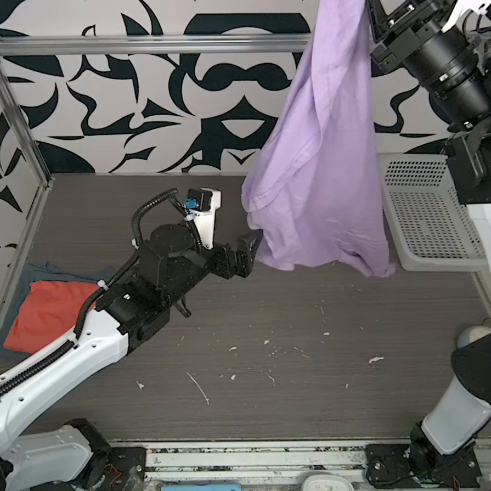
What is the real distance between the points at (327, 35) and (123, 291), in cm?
41.7
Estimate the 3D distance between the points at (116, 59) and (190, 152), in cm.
33.3
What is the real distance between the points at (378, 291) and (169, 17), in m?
0.774
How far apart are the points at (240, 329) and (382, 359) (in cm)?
31.0
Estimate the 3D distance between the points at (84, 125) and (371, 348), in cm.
91.9
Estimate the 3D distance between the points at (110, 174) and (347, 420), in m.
0.924
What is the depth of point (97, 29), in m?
0.947
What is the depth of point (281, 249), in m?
0.687
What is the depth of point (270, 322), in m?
0.930
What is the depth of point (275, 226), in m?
0.665
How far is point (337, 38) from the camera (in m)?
0.453
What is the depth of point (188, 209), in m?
0.615
